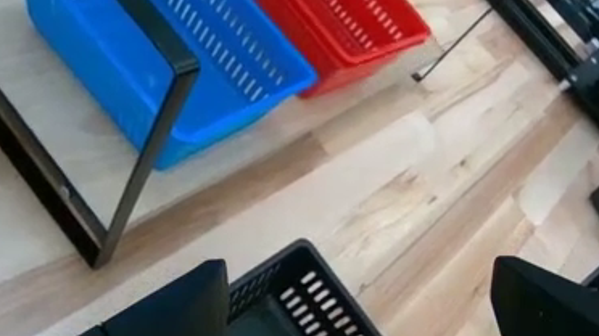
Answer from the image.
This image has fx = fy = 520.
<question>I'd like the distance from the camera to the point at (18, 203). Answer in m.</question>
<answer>0.308 metres</answer>
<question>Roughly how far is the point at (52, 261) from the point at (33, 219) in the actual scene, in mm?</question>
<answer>28 millimetres</answer>
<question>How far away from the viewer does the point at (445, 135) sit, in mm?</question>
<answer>551 millimetres</answer>
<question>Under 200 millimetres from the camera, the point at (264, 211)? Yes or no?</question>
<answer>no</answer>
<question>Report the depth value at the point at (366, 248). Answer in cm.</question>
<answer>41.7 centimetres</answer>
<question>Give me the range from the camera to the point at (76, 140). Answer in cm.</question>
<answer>30.1 centimetres</answer>
